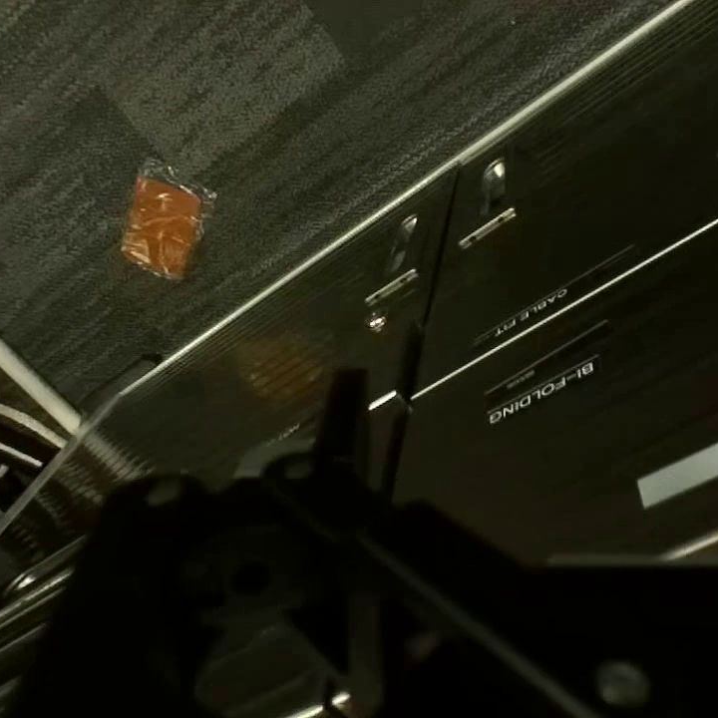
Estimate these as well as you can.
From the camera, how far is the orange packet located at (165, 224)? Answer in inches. 44.4 in
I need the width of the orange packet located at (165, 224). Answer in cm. 12.1 cm
